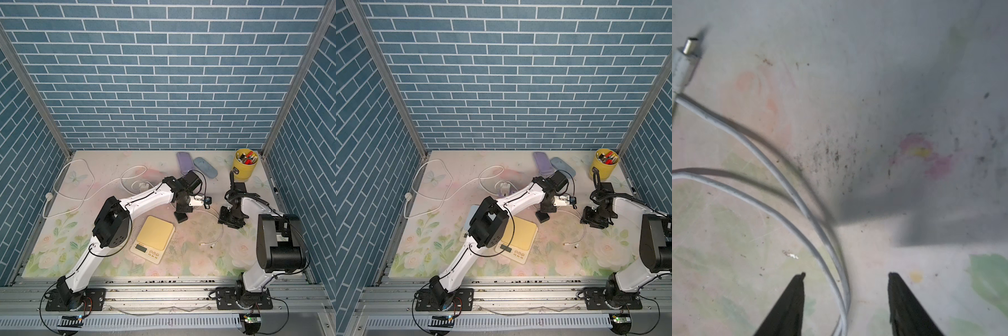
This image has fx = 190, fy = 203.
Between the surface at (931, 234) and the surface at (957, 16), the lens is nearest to the surface at (957, 16).
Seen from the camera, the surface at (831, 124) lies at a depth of 10.0 centimeters.
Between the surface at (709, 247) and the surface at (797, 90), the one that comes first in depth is the surface at (797, 90).
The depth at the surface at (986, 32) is 7.7 centimeters.
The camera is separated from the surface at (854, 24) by 8.7 centimeters.
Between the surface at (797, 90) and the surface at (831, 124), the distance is 2.4 centimeters.
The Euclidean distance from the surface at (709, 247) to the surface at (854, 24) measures 16.9 centimeters.
